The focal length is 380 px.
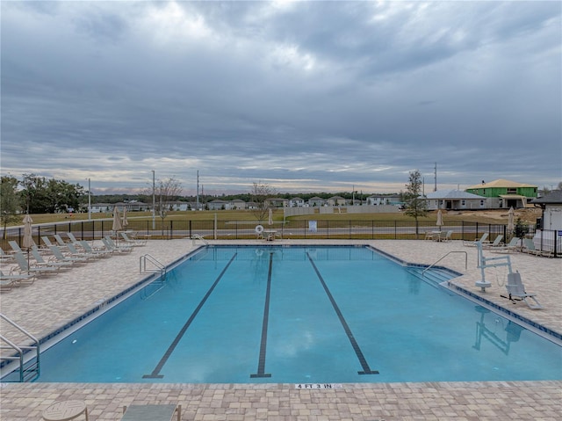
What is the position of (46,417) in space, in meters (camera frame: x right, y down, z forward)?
(-2.20, 1.95, 3.60)

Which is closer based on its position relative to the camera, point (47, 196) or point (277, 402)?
point (277, 402)

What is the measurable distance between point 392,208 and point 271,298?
65.7 metres

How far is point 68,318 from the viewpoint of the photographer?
7715 millimetres

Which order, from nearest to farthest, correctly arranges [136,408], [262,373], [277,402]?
[136,408]
[277,402]
[262,373]

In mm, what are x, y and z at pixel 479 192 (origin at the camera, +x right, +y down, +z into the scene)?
(40828, -3785, 78375)

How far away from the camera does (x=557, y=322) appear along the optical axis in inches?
297

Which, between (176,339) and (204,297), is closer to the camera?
(176,339)

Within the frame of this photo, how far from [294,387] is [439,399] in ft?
5.84

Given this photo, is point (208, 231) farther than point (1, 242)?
Yes

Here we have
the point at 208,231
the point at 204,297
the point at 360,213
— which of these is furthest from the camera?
the point at 360,213

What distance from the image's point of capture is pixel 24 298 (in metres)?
9.36

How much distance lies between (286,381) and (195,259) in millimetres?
12663

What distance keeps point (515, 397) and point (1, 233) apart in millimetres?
37670

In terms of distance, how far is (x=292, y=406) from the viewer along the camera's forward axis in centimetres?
445

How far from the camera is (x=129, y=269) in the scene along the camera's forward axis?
13688mm

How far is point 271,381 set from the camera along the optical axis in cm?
588

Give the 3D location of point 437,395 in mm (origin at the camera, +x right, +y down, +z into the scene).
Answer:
(1940, 2283, 4727)

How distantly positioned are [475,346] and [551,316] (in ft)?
6.62

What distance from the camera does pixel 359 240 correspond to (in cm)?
2350

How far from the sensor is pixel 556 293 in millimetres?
9828

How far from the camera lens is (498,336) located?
7.80 m

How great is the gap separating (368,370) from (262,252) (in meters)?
13.9
